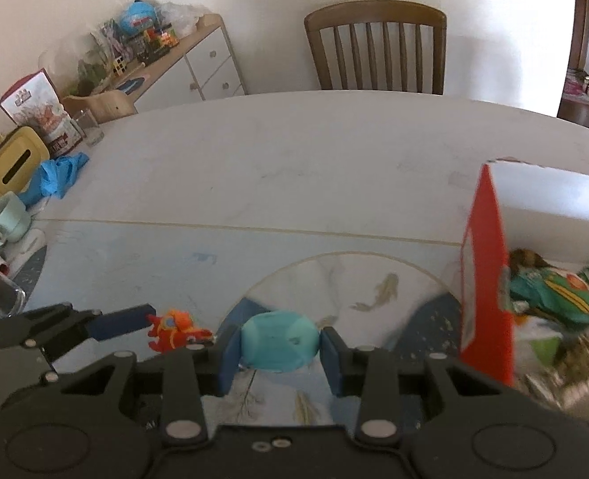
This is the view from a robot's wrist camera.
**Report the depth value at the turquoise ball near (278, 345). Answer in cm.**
12.5 centimeters

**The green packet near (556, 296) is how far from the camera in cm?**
18.8 centimeters

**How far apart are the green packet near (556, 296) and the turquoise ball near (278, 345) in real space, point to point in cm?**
21.3 centimeters

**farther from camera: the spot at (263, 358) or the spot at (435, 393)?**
The spot at (263, 358)

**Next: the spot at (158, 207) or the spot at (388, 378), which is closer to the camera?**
The spot at (388, 378)

